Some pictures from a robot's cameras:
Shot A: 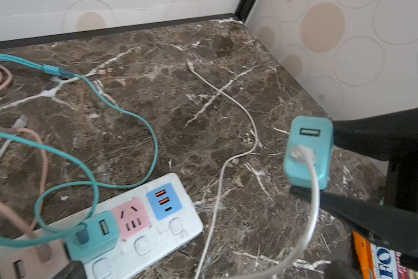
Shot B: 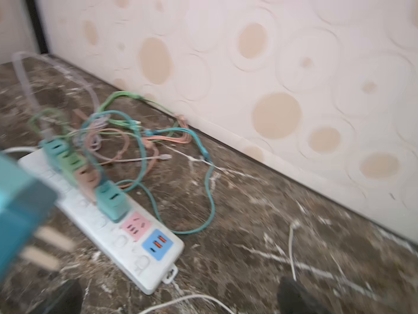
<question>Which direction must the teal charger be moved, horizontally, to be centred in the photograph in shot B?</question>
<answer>Right.</answer>
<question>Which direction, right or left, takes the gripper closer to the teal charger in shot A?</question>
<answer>Right.</answer>
